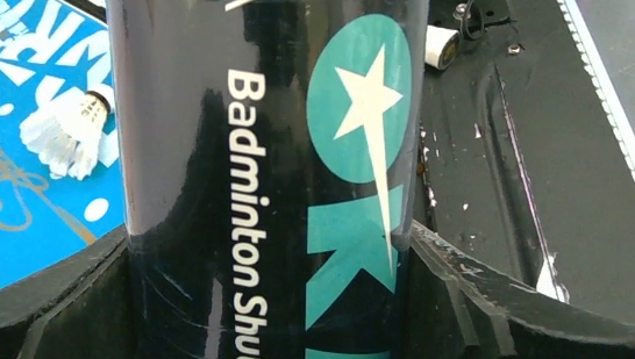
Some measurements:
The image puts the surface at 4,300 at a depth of 0.08 meters.
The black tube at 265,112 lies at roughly 0.08 meters from the camera.
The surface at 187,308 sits 0.09 meters from the camera.
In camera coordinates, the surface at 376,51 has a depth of 0.08 meters.
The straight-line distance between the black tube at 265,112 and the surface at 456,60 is 0.34 meters.
